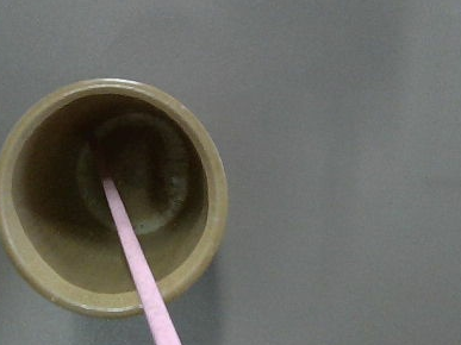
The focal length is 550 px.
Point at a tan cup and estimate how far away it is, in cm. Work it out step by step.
Location: (12, 256)
Endpoints: (3, 242), (217, 151)
Span in the image = √((217 − 3)² + (242 − 151)²) = 233 px
Actual span ≈ 8.2 cm
Depth = focal length × actual span / span in the image = 550 × 8.2 / 233 = 19.4 cm
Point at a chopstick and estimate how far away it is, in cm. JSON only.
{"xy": [137, 263], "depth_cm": 20.0}
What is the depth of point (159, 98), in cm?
19.1
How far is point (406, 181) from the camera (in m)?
0.317
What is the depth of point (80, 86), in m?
0.193
